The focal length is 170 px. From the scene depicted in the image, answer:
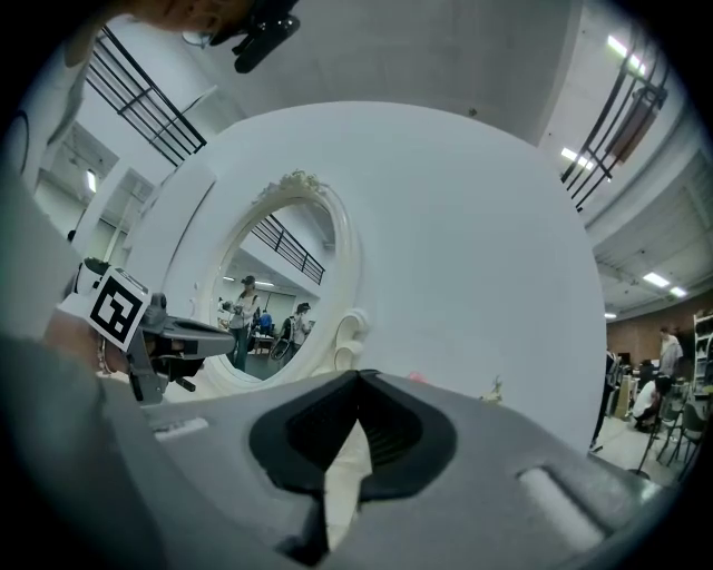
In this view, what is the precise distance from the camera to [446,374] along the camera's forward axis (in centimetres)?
27.8

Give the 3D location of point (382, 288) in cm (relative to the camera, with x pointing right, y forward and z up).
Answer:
(5.4, 35.7, -0.8)

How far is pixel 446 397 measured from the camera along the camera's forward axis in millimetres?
67

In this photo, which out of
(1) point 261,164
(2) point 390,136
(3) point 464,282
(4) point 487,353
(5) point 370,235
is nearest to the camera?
(4) point 487,353

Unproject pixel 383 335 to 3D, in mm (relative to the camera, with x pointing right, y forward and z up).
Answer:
(52, 326, -101)

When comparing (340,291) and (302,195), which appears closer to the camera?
(340,291)

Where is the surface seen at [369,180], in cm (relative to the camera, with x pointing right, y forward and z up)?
(3.6, 47.3, 32.5)

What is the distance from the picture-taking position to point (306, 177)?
1.539 ft

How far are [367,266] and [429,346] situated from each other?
0.707 feet

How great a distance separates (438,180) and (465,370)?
0.505m

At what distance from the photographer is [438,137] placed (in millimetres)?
510

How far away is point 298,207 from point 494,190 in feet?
2.101

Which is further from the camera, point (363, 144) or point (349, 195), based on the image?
point (363, 144)

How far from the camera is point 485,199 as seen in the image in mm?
384

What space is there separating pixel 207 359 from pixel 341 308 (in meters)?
0.433

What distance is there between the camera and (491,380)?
0.835ft

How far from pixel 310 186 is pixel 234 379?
1.930 feet

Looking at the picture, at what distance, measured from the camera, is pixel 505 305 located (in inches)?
11.59

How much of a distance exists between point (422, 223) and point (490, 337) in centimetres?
30.5

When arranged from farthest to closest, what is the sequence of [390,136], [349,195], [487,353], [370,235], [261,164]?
1. [261,164]
2. [390,136]
3. [349,195]
4. [370,235]
5. [487,353]

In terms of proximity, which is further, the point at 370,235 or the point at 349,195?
the point at 349,195

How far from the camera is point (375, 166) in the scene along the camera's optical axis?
1.616 feet

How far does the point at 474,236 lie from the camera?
356mm
